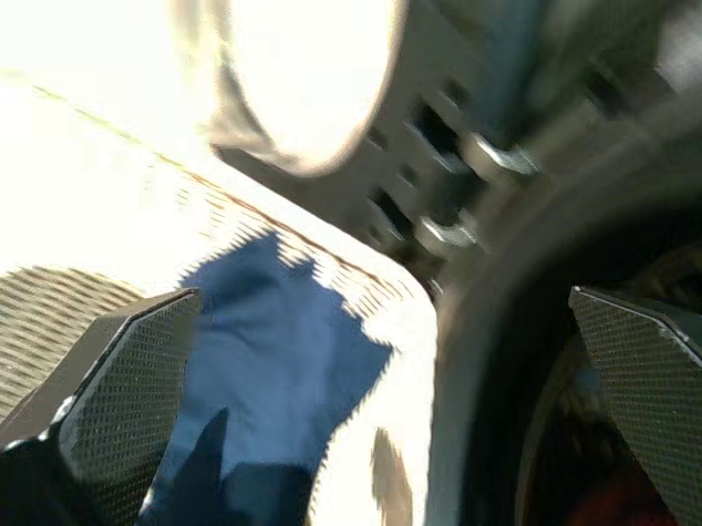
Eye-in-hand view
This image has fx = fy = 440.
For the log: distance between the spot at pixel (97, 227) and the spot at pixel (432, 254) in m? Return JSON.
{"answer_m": 0.194}

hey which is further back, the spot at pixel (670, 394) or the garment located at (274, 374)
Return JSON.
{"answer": "garment located at (274, 374)"}

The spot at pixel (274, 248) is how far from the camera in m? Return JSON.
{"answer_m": 0.253}

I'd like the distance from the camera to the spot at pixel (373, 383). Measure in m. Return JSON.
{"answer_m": 0.250}

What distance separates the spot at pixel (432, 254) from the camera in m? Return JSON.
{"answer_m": 0.250}

